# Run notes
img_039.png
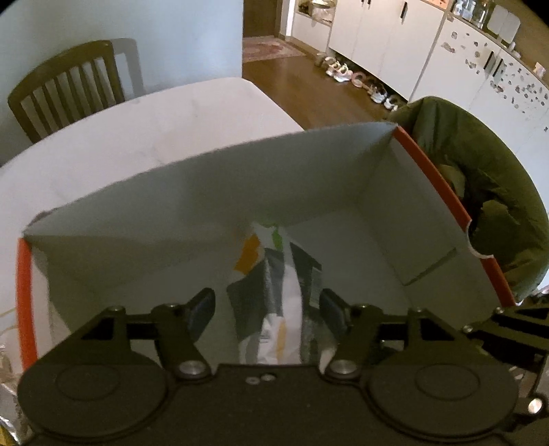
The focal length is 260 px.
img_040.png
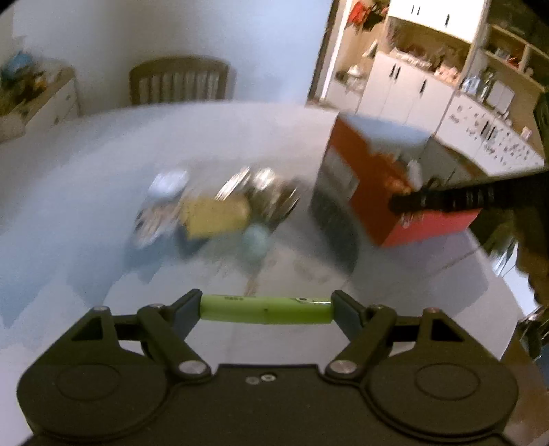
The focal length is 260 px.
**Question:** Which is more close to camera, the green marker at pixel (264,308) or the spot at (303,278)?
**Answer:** the green marker at pixel (264,308)

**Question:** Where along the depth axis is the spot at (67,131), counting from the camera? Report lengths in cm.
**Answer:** 42.4 centimetres

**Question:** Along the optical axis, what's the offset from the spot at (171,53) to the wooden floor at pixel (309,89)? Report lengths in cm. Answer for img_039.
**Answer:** 91.6 centimetres

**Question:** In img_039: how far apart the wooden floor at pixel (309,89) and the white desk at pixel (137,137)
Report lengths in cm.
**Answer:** 179.9 centimetres

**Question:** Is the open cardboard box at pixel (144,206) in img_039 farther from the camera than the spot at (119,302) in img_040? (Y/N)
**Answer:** N

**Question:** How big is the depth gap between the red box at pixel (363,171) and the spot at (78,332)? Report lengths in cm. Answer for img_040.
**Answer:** 28.1 centimetres

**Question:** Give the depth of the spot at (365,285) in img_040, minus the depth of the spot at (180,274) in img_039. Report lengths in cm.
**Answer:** 8.5 centimetres

